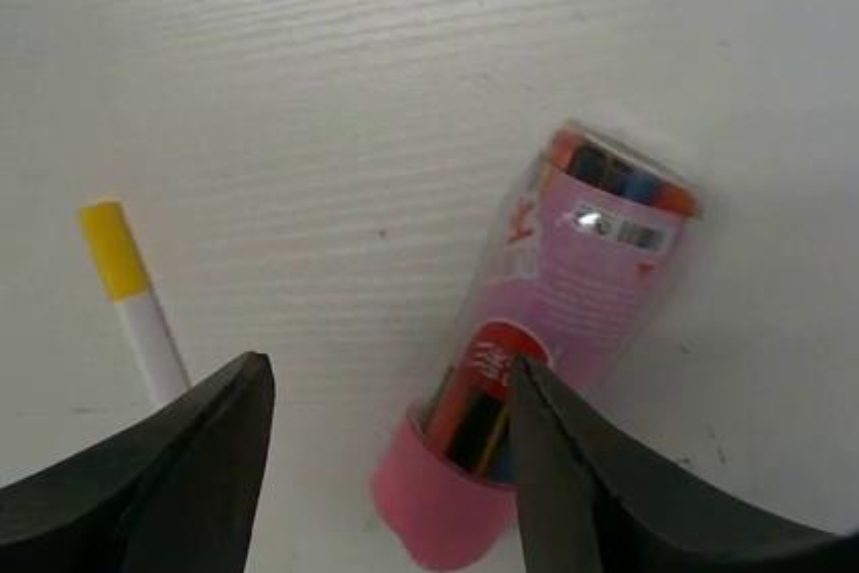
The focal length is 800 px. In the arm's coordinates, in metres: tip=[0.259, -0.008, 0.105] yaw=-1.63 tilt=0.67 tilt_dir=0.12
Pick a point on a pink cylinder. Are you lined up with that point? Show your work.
Pink cylinder: pixel (555, 336)
Going straight down, the gripper lands at: (448, 266)
Gap right in the image ≈ 0.032 m
Gap up in the image ≈ -0.008 m
Image right, in the arm's axes = (cos(yaw), sin(yaw)) = (cos(-1.63), sin(-1.63)) = (-0.059, -0.998)
Image up, in the arm's axes = (-sin(yaw), cos(yaw)) = (0.998, -0.059)
Move = gap right × image right + gap up × image up = 0.032 × (-0.059, -0.998) + (-0.008) × (0.998, -0.059) = (-0.010, -0.031) m
Target = tip + move = (0.259, -0.008) + (-0.010, -0.031) = (0.249, -0.039) m
Distance to move = √((-0.010)² + (-0.031)²) = 0.033 m
Lined up (within 0.02 m)? 0.033 ≥ 0.02, so no
